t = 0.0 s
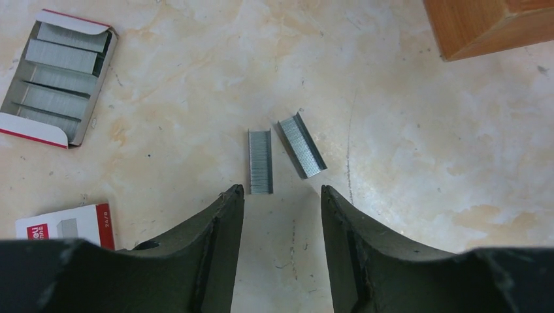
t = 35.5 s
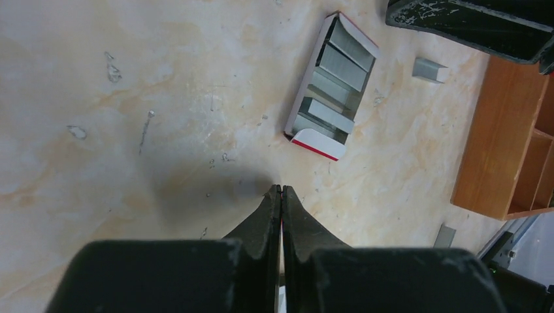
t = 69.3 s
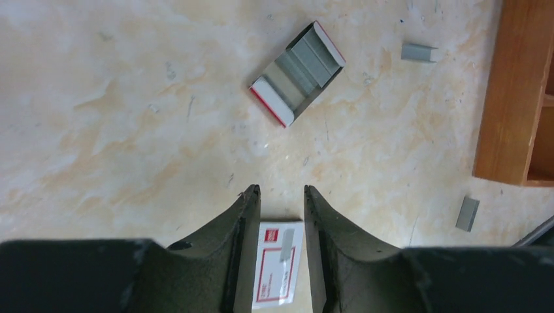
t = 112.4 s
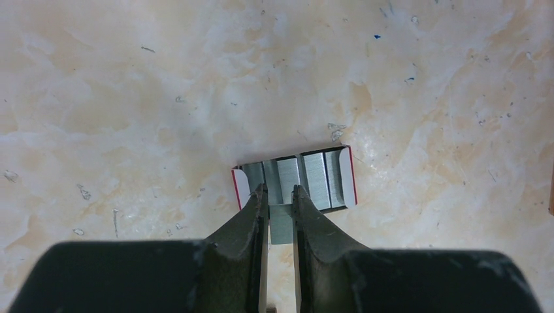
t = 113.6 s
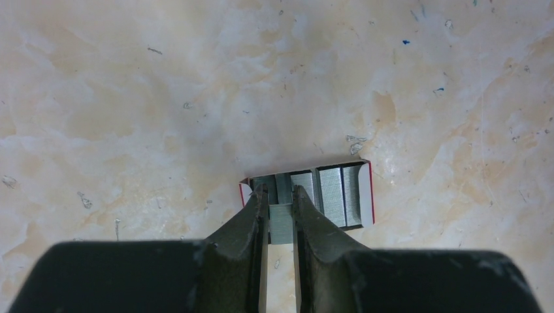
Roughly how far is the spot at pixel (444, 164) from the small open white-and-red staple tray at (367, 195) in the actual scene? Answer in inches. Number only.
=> 2.1
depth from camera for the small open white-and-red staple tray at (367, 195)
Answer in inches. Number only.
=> 6.3
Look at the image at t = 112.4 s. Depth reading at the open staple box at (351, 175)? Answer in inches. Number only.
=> 6.9
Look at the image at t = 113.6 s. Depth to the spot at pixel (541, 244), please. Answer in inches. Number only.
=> 7.6
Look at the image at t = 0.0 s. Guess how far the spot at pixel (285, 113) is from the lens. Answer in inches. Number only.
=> 6.5
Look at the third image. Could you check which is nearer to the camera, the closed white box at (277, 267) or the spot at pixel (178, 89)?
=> spot at pixel (178, 89)
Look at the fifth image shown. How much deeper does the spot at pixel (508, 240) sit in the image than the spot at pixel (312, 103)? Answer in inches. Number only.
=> 1.3
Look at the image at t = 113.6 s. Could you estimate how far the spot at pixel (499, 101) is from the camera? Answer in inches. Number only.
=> 6.5
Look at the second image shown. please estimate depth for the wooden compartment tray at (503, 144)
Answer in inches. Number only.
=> 10.4
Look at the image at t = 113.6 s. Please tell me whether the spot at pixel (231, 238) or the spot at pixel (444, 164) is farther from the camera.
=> spot at pixel (444, 164)
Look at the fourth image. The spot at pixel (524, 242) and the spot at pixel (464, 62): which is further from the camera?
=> spot at pixel (524, 242)
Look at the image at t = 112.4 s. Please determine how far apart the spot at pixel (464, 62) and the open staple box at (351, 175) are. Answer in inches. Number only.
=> 4.1
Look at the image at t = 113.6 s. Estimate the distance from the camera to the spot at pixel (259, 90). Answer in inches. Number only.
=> 5.9
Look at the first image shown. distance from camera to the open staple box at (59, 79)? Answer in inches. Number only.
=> 6.0
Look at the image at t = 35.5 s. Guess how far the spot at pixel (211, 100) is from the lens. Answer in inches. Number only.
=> 4.9
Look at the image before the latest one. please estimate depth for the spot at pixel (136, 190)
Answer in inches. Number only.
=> 6.6
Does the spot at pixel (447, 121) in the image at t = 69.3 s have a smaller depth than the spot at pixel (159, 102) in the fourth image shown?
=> no
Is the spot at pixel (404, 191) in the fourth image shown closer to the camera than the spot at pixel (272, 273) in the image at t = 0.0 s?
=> no
